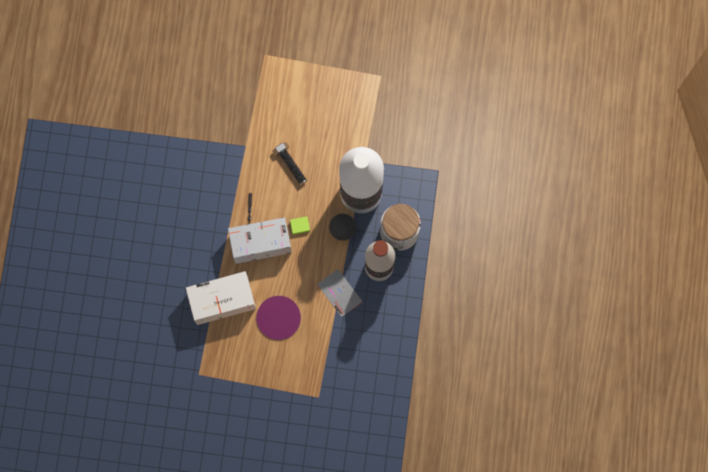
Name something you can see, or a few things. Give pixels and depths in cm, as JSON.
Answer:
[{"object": "coaster", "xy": [278, 317], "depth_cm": 363.9}, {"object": "jar", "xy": [400, 226], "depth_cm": 356.0}]

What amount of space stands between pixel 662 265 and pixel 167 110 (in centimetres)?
133.5

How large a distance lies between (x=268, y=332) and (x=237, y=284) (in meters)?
0.127

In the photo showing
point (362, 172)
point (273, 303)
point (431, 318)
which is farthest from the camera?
point (431, 318)

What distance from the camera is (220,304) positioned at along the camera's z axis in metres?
3.576

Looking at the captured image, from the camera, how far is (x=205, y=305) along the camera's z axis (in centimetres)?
357.5

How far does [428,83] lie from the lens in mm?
4567

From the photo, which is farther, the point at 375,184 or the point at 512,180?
the point at 512,180

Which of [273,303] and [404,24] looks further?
[404,24]

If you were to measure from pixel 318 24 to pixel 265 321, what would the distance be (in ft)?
3.963

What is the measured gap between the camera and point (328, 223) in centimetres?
367.8

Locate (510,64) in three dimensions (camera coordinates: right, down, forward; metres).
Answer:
(0.408, -0.446, 4.576)

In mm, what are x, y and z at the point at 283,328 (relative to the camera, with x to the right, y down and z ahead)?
(-146, 191, 3635)

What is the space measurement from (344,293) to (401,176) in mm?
277

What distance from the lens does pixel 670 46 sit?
15.037ft

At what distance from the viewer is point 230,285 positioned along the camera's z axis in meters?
3.582

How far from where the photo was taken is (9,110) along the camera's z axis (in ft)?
14.949

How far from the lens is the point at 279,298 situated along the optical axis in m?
3.646
